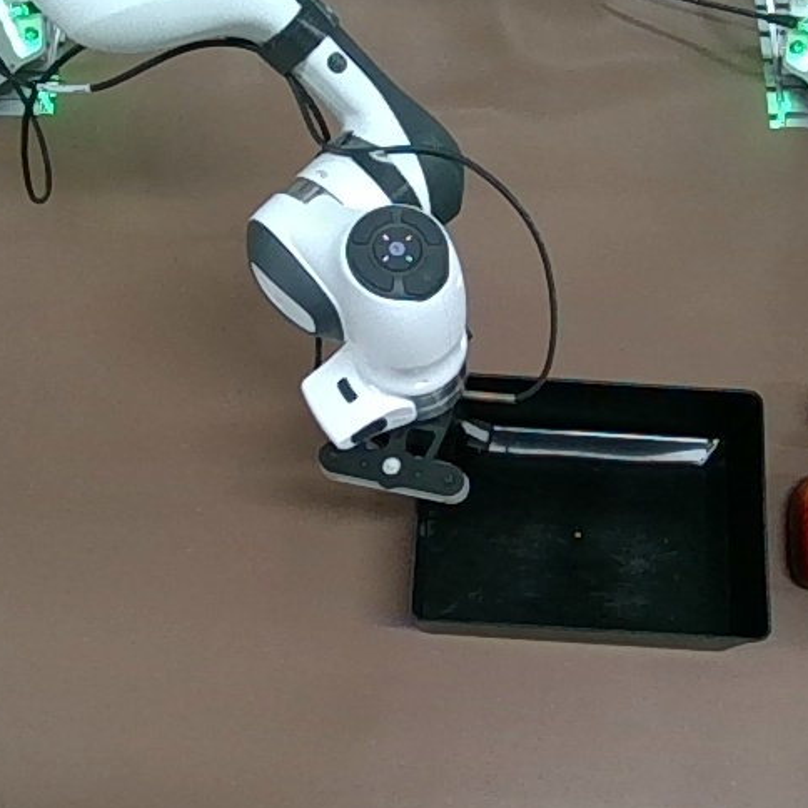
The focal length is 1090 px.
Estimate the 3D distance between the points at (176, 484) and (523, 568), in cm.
36.4
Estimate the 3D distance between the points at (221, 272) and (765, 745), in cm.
74.2
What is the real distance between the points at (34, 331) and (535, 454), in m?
0.551
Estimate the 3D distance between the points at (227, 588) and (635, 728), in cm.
41.7
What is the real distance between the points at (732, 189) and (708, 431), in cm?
30.1
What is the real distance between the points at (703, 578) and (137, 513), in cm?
57.1
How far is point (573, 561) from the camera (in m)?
1.083
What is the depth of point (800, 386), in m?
1.151
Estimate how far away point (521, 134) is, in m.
1.246
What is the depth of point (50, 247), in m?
1.201
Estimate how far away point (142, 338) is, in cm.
116.8
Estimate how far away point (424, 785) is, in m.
1.016
